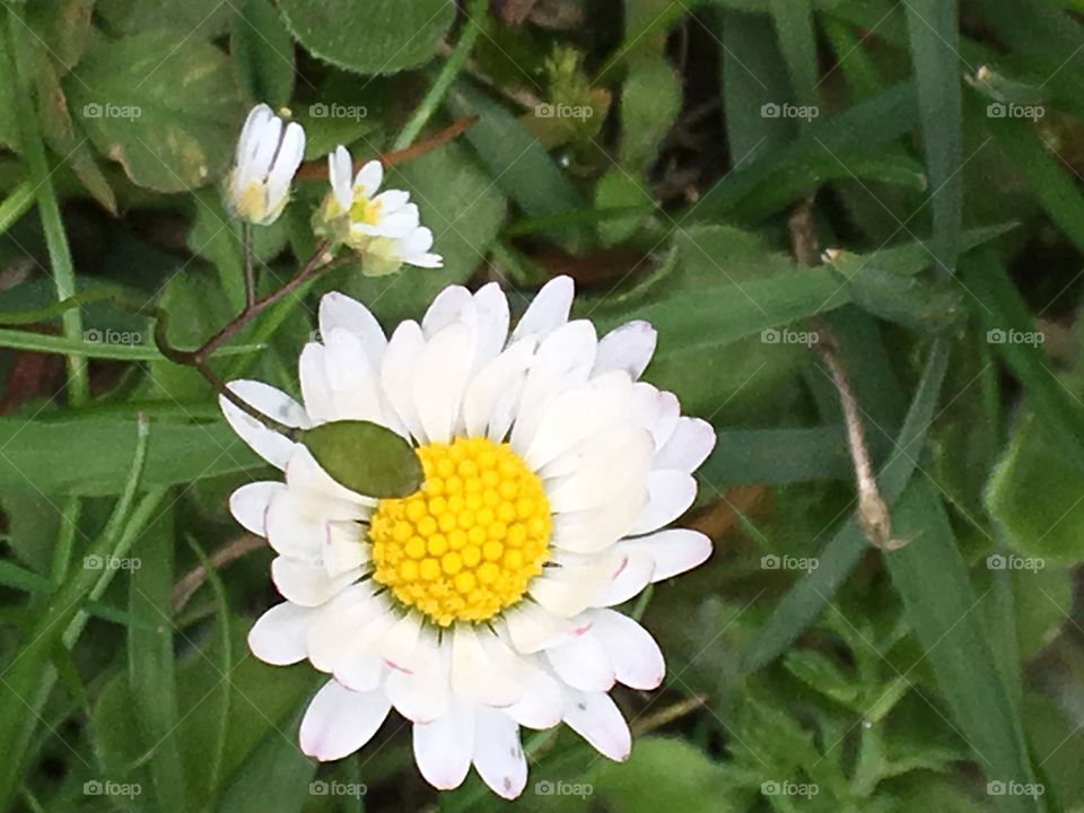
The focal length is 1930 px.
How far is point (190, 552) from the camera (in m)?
0.097
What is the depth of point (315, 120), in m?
0.096
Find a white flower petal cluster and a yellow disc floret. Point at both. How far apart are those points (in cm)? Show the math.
White flower petal cluster: at (474, 527), depth ≈ 8.2 cm
Yellow disc floret: at (462, 533), depth ≈ 8.2 cm
Gap across the image ≈ 0.1 cm
Depth gap = 8.2 − 8.2 = 0.0 cm
Total distance = √(gap across the image² + depth gap²) = √(0.1² + 0.0²) = 0.1 cm
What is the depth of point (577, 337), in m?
0.082
